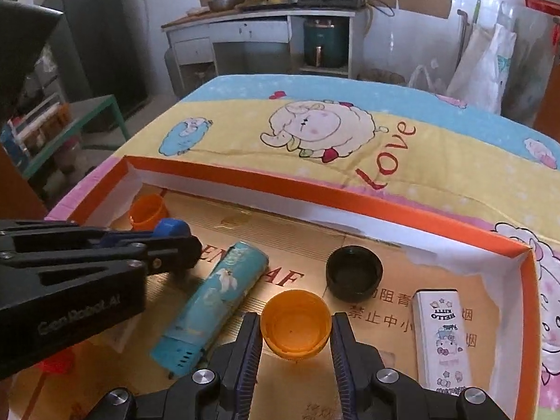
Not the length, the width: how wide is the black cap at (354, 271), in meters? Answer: 0.030 meters.
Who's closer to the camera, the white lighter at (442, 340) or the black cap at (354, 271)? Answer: The white lighter.
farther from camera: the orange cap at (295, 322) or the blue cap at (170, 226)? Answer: The blue cap.
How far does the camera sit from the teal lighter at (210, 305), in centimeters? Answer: 13.8 centimeters.
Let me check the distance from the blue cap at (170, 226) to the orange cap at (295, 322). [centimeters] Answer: 8.9 centimeters.
